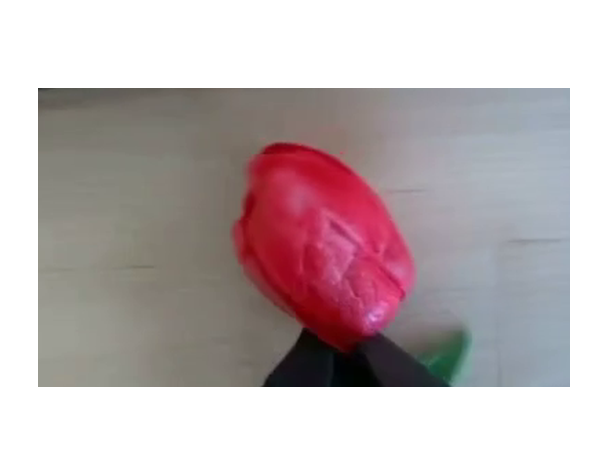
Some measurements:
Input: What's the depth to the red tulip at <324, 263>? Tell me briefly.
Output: Around 3.7 inches.
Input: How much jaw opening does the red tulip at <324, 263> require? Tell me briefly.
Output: Something like 1.7 inches.
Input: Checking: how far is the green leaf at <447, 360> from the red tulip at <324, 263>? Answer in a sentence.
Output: The distance is about 2.1 inches.
